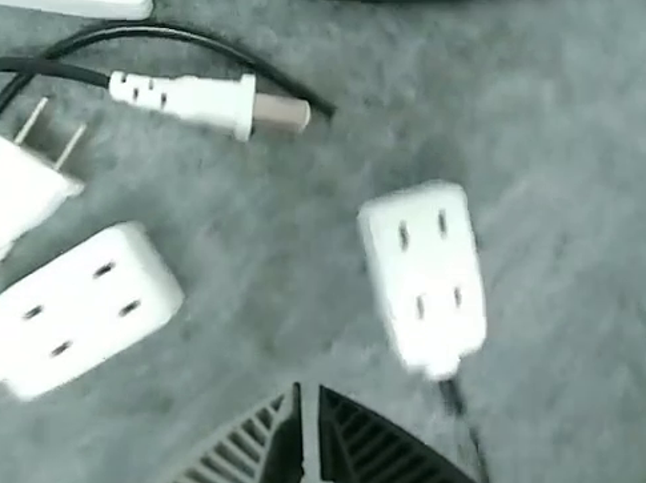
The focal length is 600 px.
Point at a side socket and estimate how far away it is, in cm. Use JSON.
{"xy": [75, 309], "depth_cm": 16.4}
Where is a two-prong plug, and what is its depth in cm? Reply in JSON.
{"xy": [16, 188], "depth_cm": 15.2}
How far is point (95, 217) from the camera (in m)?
0.172
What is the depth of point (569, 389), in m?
0.219
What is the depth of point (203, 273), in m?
0.182
